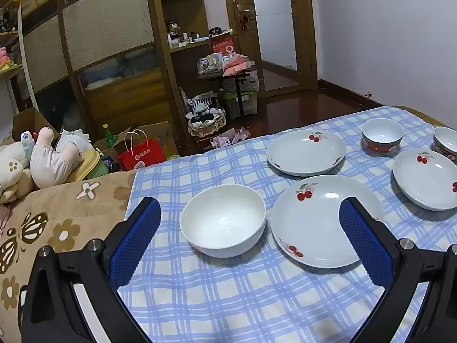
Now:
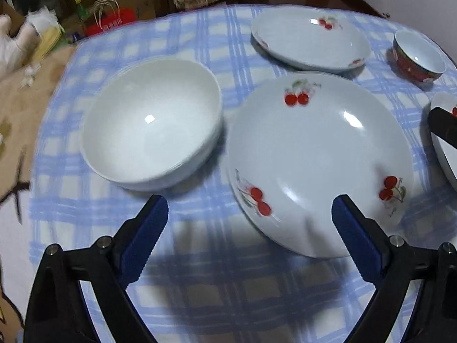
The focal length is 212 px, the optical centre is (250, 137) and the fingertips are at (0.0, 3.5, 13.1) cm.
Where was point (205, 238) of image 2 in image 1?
[267, 277]
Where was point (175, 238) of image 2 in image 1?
[249, 283]
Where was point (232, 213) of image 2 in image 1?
[281, 261]
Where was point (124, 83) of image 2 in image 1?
[198, 201]
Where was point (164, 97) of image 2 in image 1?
[227, 207]
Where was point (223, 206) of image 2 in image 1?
[275, 259]
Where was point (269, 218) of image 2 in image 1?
[302, 257]
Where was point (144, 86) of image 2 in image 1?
[212, 203]
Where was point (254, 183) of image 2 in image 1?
[290, 244]
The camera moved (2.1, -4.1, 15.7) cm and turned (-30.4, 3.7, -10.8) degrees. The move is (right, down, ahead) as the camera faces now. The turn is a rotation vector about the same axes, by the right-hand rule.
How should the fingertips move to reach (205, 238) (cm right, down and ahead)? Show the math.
In image 1: (267, 277)
Lens distortion: too large to triangulate
Depth by eye ≈ 16.2 cm
Right of the camera ≈ -3.8 cm
Down from the camera ≈ 8.5 cm
Offset = (right, down, depth) - fingertips = (-3.8, 8.5, 16.2) - (0.0, 3.5, 13.1) = (-3.8, 5.0, 3.1) cm
Is that point where the fingertips would close? no
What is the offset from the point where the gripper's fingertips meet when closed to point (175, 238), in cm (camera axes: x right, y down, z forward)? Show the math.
In image 1: (249, 283)
Lens distortion: too large to triangulate
Depth by eye ≈ 15.9 cm
Right of the camera ≈ -6.4 cm
Down from the camera ≈ 8.7 cm
Offset = (right, down, depth) - fingertips = (-6.4, 8.7, 15.9) - (0.0, 3.5, 13.1) = (-6.4, 5.2, 2.8) cm
Is that point where the fingertips would close? no
